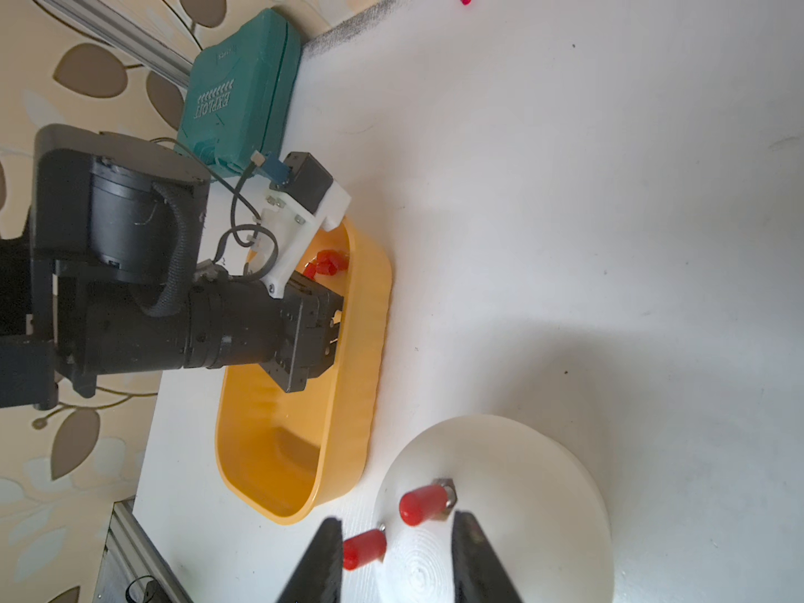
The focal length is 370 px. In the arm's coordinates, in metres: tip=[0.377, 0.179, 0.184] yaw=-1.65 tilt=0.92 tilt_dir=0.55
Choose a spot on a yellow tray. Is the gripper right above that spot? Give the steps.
Yellow tray: at (291, 440)
Spot straight below the gripper: (508, 495)
Gap right in the picture: about -0.277 m
Gap up in the picture: about 0.010 m
Picture right, in the arm's axes = (cos(yaw), sin(yaw)) = (cos(-1.65), sin(-1.65)) = (-0.079, -0.997)
Picture up, in the arm's axes = (-sin(yaw), cos(yaw)) = (0.997, -0.079)
Move = gap right * picture right + gap up * picture up = -0.277 * (-0.079, -0.997) + 0.010 * (0.997, -0.079) = (0.032, 0.275) m
Goal = tip + move = (0.377, 0.179) + (0.032, 0.275) = (0.409, 0.454) m
Length of the move = sqrt(0.032^2 + 0.275^2) = 0.277 m
Lined up (within 0.02 m)? 0.277 >= 0.02, so no
